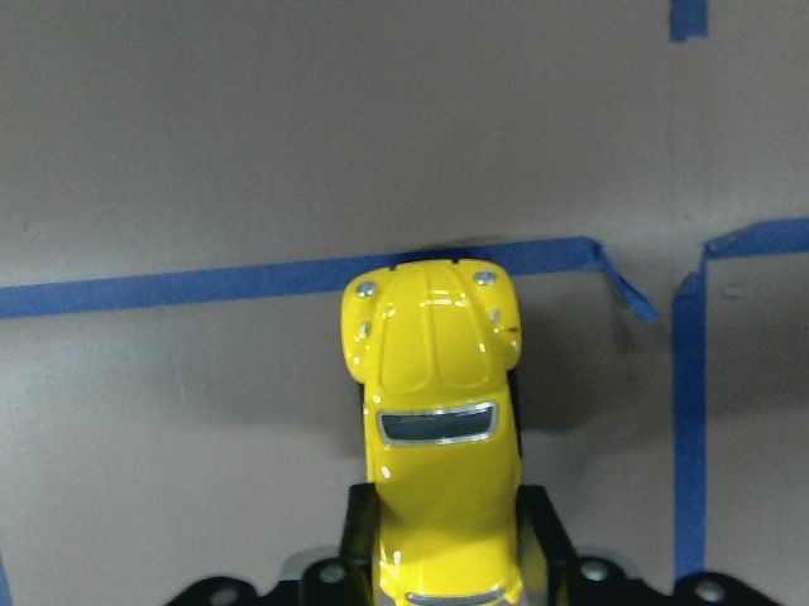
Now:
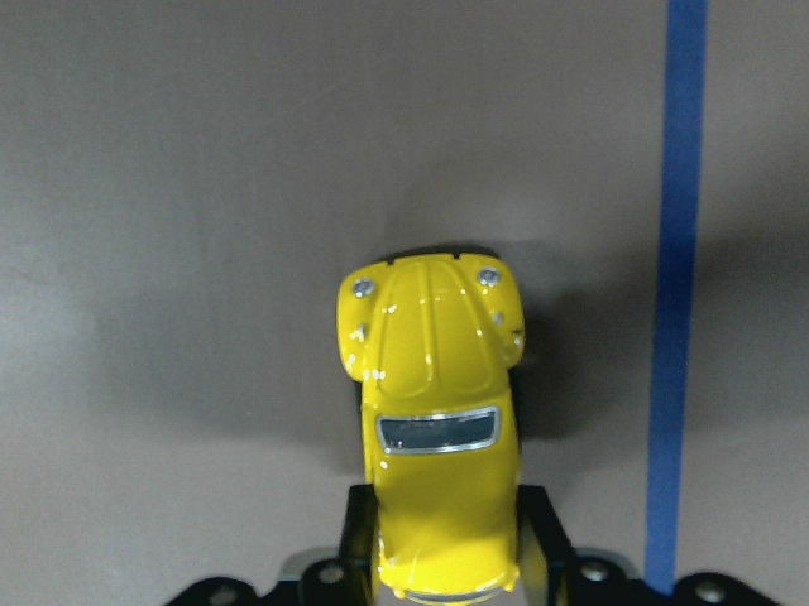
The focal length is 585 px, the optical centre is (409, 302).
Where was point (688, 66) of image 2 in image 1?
[692, 400]
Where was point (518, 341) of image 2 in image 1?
moved
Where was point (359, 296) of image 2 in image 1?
moved
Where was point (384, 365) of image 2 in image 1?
moved
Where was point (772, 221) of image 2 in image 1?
[770, 514]
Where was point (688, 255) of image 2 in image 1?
[699, 540]
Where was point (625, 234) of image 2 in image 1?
[645, 523]
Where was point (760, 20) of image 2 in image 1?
[750, 367]
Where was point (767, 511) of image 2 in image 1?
out of view
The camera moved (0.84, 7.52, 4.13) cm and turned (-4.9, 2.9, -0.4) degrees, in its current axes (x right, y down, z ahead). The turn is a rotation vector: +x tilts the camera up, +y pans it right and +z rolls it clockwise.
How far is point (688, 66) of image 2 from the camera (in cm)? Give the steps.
Same point in image 1: (692, 400)
Lens distortion: small
With the camera's turn undone = (692, 400) rotated by (4.9, -2.9, 0.4) degrees = (653, 349)
Shift in y = 349 - 66 = 283 px
Pixels from centre = 349 - 302 = 47 px
Depth = (focal length * move down - pixels from centre * move ahead) / shift = (585 * 7.52 - 47 * 4.13) / 283 = (4399.2 - 194.11) / 283 = 4205.09 / 283 = 14.9 cm
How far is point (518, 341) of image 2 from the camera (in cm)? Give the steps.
Same point in image 1: it moved, so can't triangulate
Depth by eye: about 15.2 cm
